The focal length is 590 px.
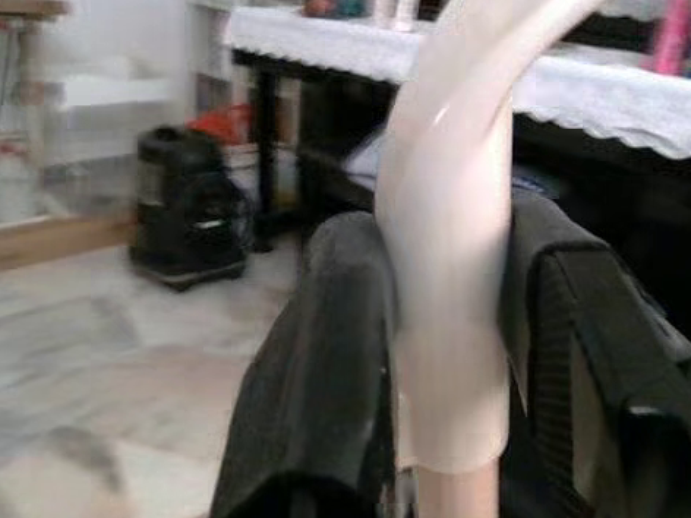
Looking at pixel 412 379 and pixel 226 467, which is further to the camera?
pixel 412 379

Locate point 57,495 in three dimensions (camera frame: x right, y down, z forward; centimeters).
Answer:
(-48.9, 40.2, 103.5)

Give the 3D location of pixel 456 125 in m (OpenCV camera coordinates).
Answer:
(0.014, -0.017, 0.073)

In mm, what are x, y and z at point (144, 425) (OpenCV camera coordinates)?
(-399, 330, 1198)

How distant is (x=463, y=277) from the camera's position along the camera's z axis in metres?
0.084

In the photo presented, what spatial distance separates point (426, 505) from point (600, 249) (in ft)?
0.218

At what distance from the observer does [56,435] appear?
1154mm

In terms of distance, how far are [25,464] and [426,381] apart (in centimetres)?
120.1

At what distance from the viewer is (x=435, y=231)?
8.1 cm

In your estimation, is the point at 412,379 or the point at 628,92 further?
the point at 628,92

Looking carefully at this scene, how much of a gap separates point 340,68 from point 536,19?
1413mm

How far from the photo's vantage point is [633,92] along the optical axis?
0.981 m

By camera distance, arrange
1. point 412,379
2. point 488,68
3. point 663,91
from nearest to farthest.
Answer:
point 488,68 → point 412,379 → point 663,91

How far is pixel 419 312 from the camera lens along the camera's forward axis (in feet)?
0.290

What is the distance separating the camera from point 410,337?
0.300ft

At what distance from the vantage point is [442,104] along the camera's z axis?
7.2cm

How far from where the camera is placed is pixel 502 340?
0.093m

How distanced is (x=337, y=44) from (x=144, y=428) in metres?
0.958

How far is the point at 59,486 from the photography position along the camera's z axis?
3.451ft

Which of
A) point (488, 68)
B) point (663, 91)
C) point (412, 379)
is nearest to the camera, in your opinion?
point (488, 68)

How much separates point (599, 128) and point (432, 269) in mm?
1071

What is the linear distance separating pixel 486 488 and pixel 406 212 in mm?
64

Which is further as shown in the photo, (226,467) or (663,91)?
(663,91)
